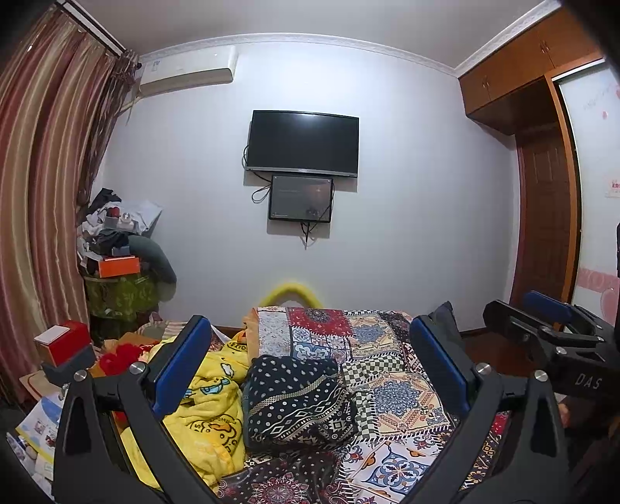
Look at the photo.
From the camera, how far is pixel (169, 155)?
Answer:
136.7cm.
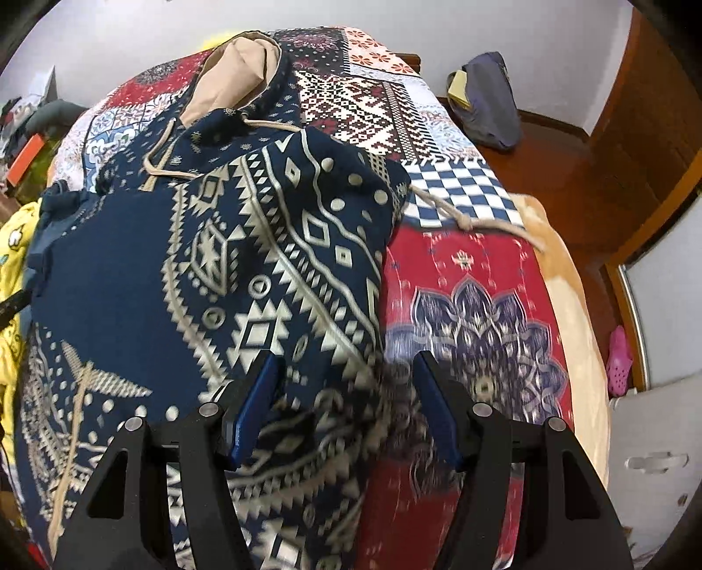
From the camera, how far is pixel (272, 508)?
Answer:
8.7cm.
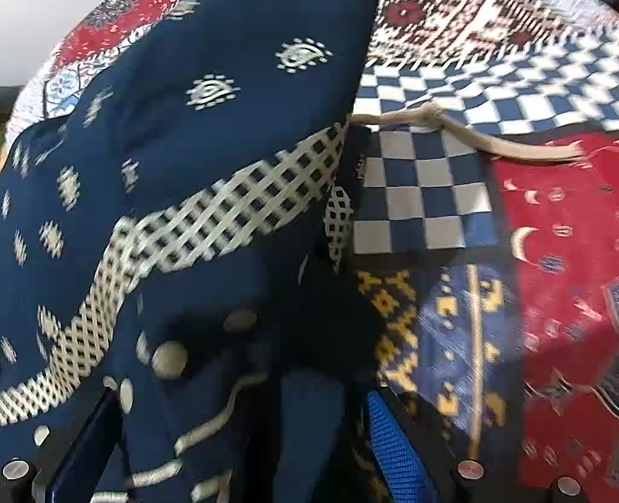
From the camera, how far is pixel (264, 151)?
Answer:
8.6cm.
